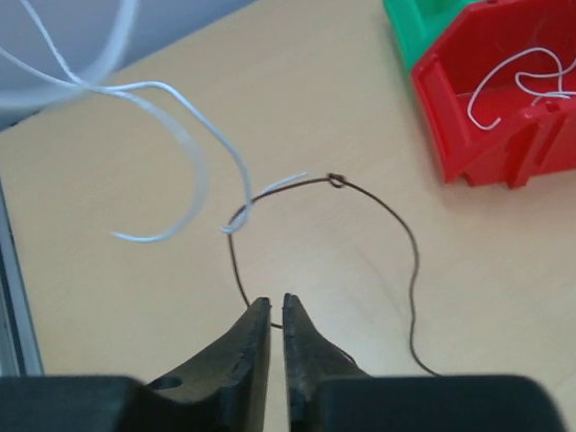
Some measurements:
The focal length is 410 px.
**Is the separation between the red plastic bin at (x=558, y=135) and the tool tip below 40 cm?
Options: Yes | No**
Yes

